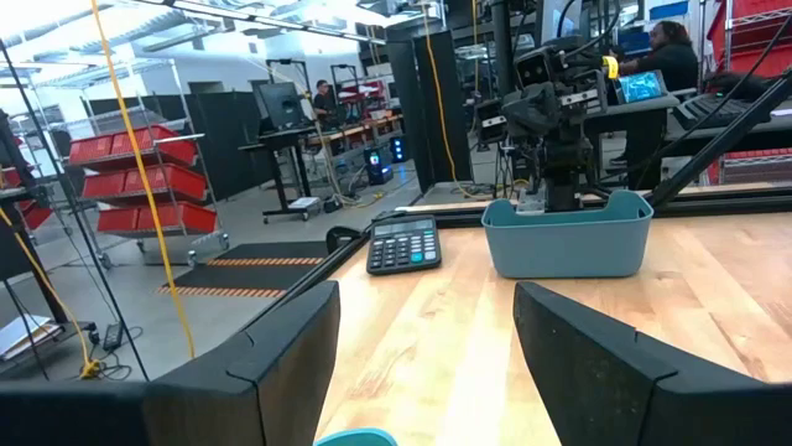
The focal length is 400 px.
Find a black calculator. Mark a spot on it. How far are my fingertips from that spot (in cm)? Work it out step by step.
Where the fingertips would meet: pixel (436, 297), depth ≈ 11.0 cm
Black calculator: pixel (405, 240), depth ≈ 68.1 cm
Ahead = object depth − fingertip depth = 68.1 − 11.0 = 57.1 cm
Right of the fingertips ≈ 0.0 cm
Down from the fingertips ≈ 0.5 cm
Total distance = √(ahead² + right² + down²) = √(57.1² + 0.0² + 0.5²) = 57.1 cm
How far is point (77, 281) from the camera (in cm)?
365.9
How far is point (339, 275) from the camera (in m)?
0.66
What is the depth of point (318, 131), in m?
5.22
